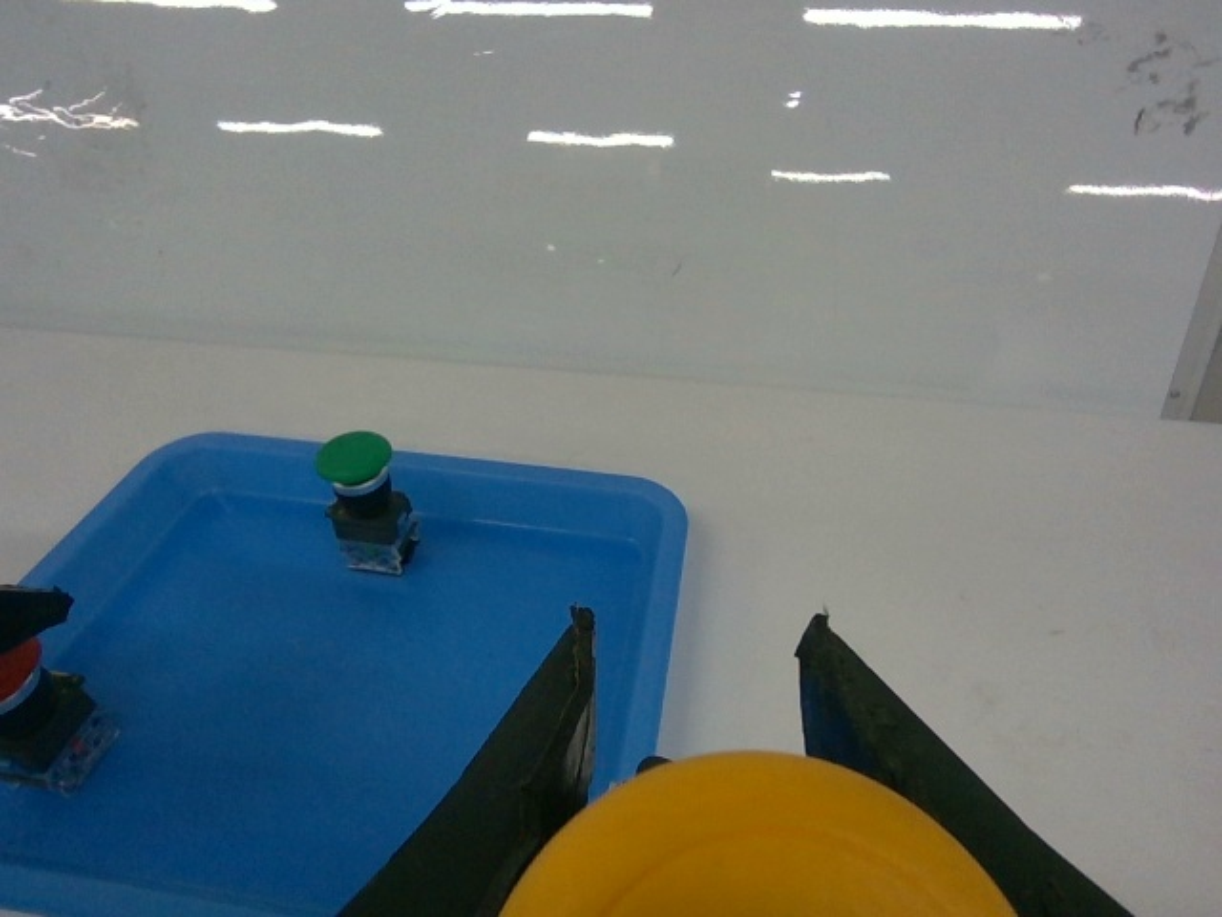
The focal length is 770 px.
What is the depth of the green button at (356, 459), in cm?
38.5
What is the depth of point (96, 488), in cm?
48.1
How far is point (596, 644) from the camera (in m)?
0.382
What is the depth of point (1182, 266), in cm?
51.2
